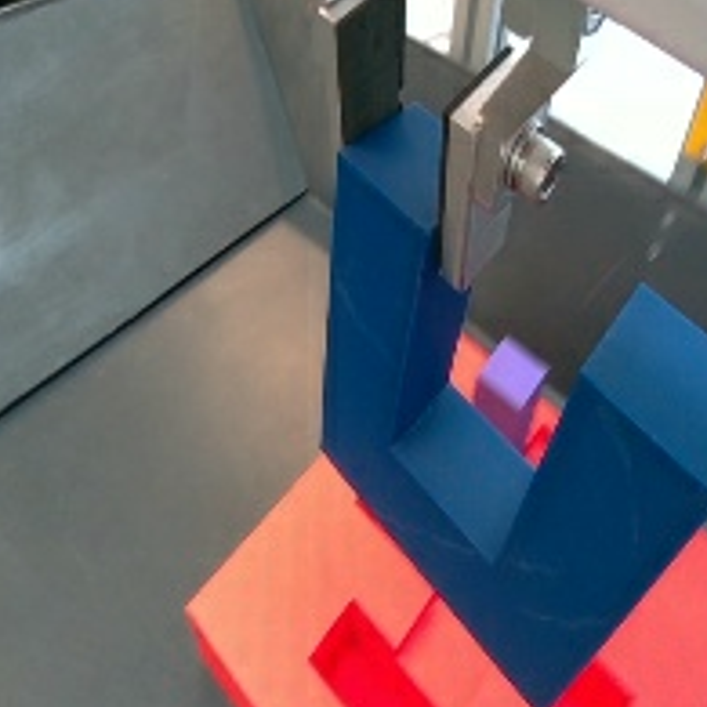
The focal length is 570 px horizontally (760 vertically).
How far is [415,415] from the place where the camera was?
0.182 meters

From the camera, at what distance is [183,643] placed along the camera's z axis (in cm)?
35.4

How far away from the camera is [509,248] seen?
45.5cm

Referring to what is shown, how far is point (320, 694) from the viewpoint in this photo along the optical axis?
0.944 feet

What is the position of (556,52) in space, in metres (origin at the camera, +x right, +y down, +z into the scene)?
(0.035, -0.039, 0.095)

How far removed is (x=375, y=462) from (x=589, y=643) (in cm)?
7.5

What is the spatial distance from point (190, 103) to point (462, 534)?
461 millimetres

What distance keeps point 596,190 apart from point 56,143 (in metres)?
0.427

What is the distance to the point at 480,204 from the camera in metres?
0.121

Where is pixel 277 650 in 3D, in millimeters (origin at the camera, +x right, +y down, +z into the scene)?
(-39, 115, 298)

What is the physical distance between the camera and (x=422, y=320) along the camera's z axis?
5.93 inches

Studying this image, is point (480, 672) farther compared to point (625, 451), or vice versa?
point (480, 672)

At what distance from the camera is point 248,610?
0.309m

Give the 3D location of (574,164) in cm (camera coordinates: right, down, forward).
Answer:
(16.2, -10.4, 40.0)

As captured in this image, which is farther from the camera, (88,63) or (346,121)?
(88,63)

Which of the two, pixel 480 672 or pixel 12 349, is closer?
pixel 480 672

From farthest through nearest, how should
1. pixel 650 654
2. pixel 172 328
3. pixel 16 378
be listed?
pixel 172 328 → pixel 16 378 → pixel 650 654

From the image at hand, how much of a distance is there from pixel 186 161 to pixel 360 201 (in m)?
0.425

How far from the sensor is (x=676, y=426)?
0.106 metres

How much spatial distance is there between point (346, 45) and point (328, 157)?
0.444 metres

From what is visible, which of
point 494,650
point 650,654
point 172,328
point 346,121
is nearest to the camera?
point 346,121

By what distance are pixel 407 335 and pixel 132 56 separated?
46.0cm

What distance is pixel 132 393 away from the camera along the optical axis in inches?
17.78
